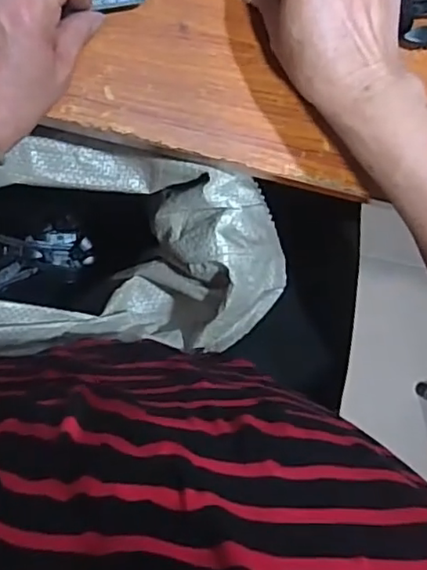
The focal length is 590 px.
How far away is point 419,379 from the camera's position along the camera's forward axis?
3.621 feet

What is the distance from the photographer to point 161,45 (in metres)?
0.39

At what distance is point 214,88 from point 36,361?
224mm

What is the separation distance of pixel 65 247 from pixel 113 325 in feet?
0.73

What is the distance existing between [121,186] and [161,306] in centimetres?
12.2

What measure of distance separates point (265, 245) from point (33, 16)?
9.96 inches

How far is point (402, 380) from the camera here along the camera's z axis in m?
1.12

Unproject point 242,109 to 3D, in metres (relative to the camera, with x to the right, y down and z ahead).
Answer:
(0.020, -0.126, 0.412)

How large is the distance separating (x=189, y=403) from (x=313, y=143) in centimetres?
21.0

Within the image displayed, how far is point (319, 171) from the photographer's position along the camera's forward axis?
424 millimetres

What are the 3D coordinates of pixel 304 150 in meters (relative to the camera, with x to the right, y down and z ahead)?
(0.064, -0.098, 0.423)

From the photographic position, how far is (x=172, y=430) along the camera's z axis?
0.30 meters

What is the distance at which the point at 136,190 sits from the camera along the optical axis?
1.534 ft

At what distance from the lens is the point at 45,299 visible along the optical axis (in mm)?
638

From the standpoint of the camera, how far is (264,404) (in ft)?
1.06

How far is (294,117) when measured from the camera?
0.42 metres

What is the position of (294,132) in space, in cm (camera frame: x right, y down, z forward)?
(5.7, -11.1, 42.1)
